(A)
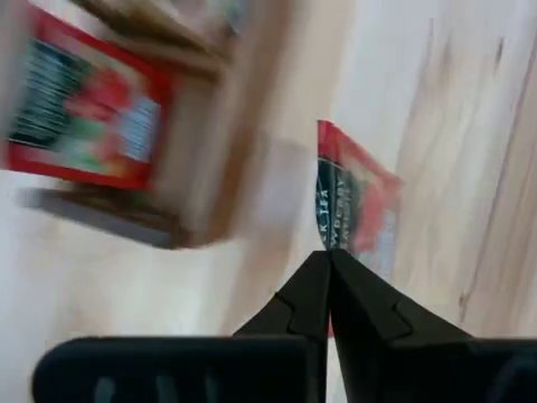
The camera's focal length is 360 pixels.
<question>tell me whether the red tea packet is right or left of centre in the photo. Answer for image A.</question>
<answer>Left.</answer>
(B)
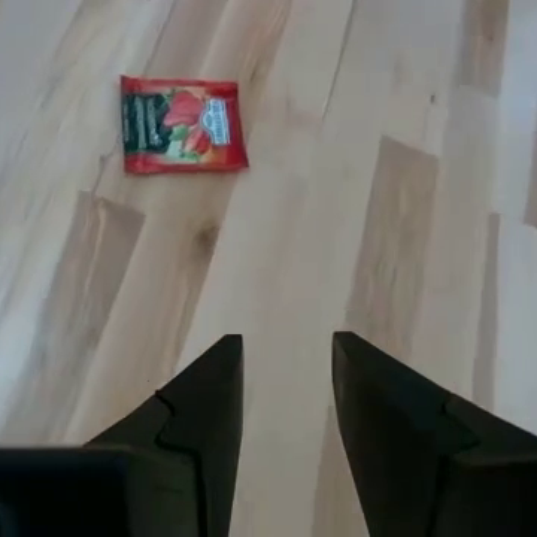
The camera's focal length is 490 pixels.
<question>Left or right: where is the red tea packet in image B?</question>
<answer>Left.</answer>
